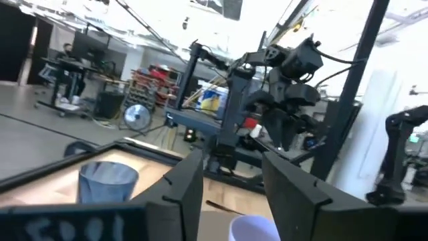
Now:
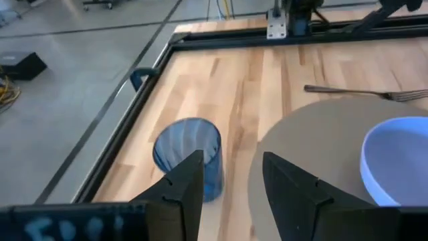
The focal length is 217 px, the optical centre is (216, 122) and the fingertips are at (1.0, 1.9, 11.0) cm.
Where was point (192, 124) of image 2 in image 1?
[121, 168]
